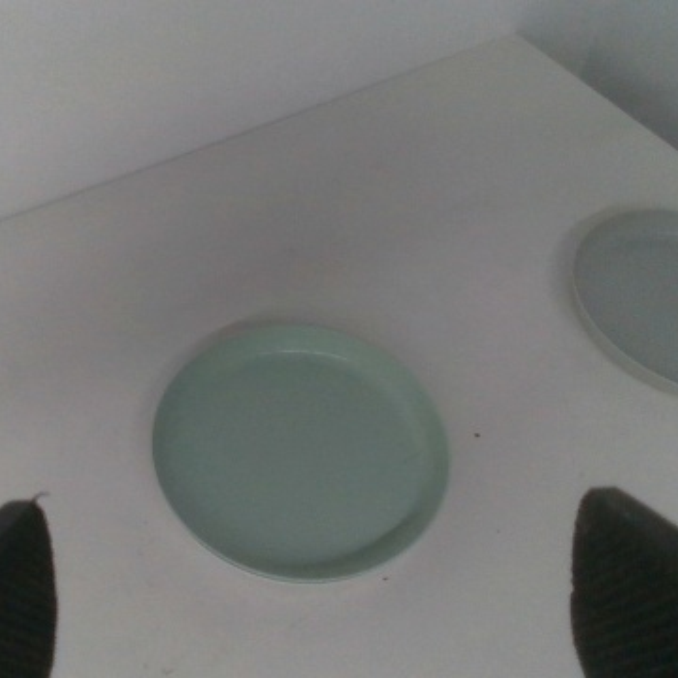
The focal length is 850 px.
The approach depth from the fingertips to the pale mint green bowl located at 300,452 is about 37.3cm.
